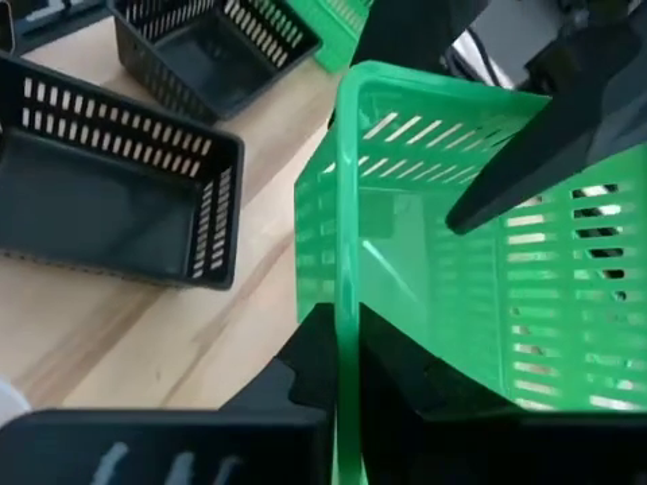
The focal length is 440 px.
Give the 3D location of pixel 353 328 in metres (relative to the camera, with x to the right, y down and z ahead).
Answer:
(0.006, 0.017, 0.088)

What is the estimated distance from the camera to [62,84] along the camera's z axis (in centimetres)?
24.1

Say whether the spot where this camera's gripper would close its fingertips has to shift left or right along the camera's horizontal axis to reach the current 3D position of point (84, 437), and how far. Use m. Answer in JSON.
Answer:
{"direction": "left", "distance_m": 0.022}

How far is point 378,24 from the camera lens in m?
0.129

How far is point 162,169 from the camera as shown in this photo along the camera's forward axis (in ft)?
0.997

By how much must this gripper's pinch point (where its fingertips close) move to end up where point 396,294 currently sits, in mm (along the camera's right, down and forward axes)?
(26, 2, 68)

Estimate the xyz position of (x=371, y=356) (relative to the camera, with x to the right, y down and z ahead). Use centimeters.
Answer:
(0.8, 2.0, 7.8)

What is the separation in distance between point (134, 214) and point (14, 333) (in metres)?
0.100

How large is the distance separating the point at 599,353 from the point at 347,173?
0.399 feet

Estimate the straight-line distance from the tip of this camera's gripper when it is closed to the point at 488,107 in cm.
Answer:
6.9

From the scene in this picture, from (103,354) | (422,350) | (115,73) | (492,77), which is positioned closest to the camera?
(422,350)

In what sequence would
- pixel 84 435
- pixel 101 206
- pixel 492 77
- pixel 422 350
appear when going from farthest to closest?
pixel 492 77
pixel 101 206
pixel 422 350
pixel 84 435

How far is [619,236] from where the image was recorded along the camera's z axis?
0.504ft

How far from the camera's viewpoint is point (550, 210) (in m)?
0.174

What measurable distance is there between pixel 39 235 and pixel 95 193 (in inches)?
1.73

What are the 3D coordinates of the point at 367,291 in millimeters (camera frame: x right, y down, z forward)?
(17, 19, 172)

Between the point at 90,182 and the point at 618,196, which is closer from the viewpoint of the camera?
the point at 618,196

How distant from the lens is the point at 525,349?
0.587ft

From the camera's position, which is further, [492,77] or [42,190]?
[492,77]

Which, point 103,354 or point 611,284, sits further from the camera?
point 103,354

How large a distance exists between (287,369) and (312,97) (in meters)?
0.395

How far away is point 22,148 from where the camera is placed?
26.0 cm

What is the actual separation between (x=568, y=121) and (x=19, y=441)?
4.83 inches

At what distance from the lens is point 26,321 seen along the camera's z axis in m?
0.229

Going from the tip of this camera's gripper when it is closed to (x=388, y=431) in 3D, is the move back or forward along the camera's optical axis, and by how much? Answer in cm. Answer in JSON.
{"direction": "back", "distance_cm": 4.0}

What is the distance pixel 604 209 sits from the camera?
0.523ft

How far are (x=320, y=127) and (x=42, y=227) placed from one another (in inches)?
10.12
